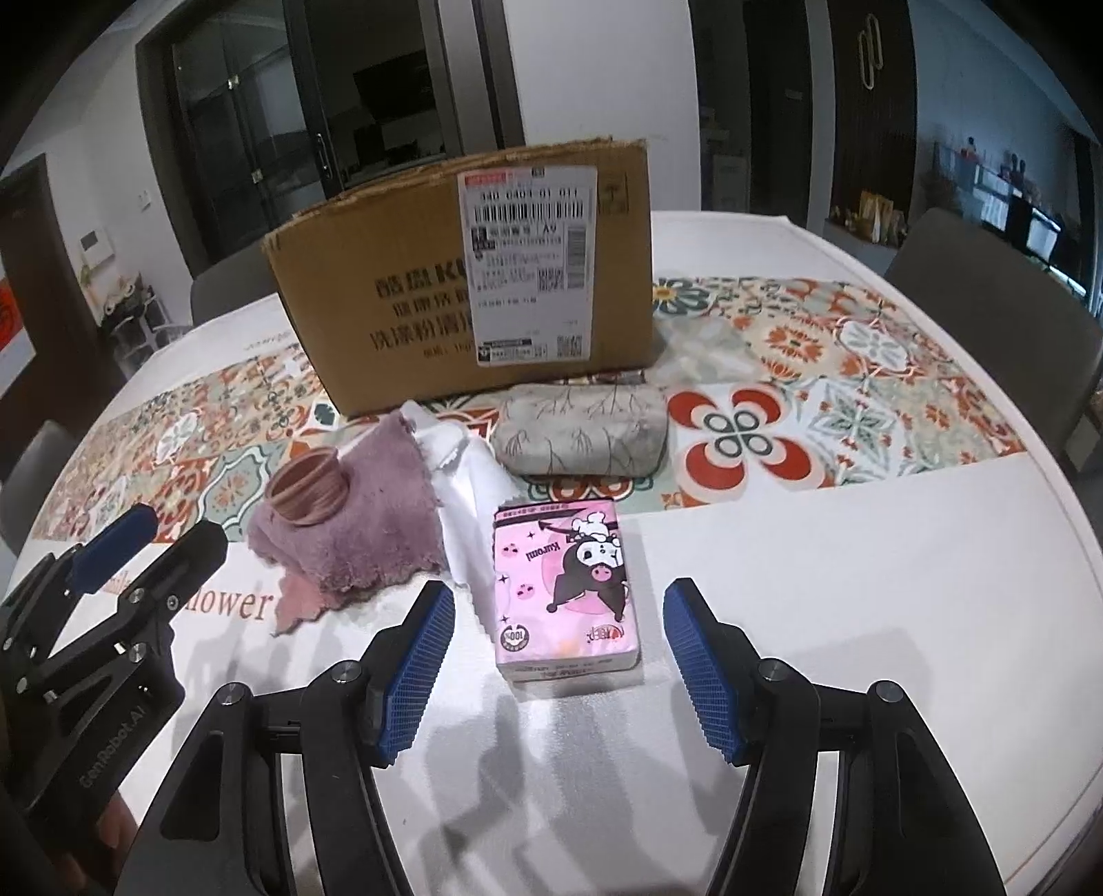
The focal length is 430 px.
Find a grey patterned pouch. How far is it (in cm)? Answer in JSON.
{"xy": [553, 431], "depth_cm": 21.9}
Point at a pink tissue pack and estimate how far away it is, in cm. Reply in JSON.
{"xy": [564, 608], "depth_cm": 14.7}
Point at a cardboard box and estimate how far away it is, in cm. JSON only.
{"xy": [369, 269], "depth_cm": 20.7}
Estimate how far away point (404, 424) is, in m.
0.22
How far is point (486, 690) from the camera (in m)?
0.15
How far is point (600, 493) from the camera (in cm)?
21.6
